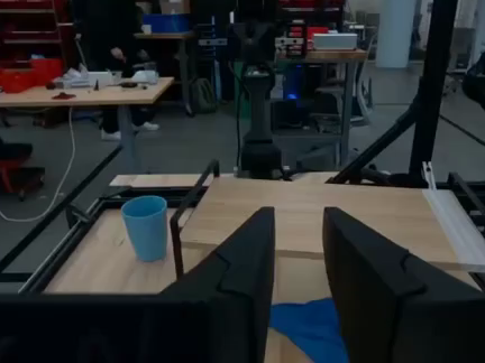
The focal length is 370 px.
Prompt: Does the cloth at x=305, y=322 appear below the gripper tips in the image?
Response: Yes.

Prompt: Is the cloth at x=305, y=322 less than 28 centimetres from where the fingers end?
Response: No.

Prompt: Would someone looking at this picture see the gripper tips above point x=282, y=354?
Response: Yes.

